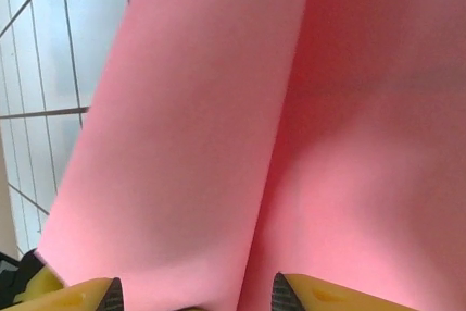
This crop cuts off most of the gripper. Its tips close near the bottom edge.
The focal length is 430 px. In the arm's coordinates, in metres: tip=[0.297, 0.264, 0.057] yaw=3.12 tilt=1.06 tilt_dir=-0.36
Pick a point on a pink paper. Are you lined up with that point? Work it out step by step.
Pink paper: at (400, 199)
Spot straight below the gripper: (340, 250)
Error right in the picture ≈ 0.017 m
Error up in the picture ≈ 0.018 m
Picture right, in the arm's axes = (cos(yaw), sin(yaw)) = (cos(3.12), sin(3.12)) = (-1.000, 0.022)
Picture up, in the arm's axes = (-sin(yaw), cos(yaw)) = (-0.022, -1.000)
Move = error right * picture right + error up * picture up = 0.017 * (-1.000, 0.022) + 0.018 * (-0.022, -1.000) = (-0.017, -0.018) m
Target = tip + move = (0.297, 0.264) + (-0.017, -0.018) = (0.280, 0.246) m
Distance to move = sqrt((-0.017)^2 + (-0.018)^2) = 0.025 m
Lined up (within 0.02 m)? 0.025 >= 0.02, so no
